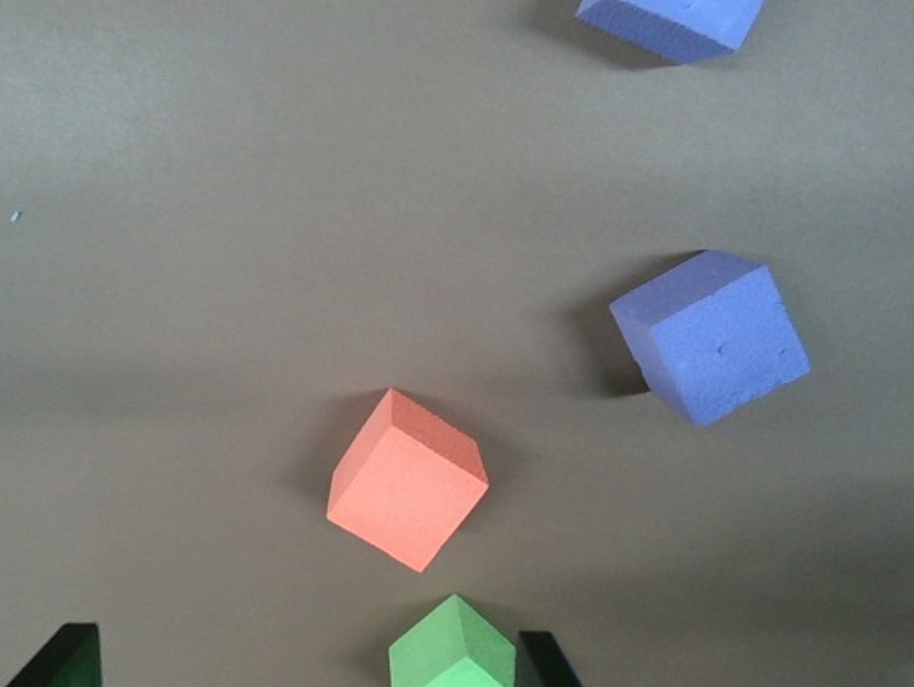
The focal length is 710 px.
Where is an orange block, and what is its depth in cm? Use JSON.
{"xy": [410, 480], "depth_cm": 35.7}
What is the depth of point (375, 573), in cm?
44.3
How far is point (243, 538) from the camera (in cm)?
43.9
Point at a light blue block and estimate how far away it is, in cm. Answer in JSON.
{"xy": [709, 334], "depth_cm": 32.4}
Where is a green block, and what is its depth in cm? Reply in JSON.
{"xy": [450, 667], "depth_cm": 39.3}
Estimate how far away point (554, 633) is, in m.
0.452
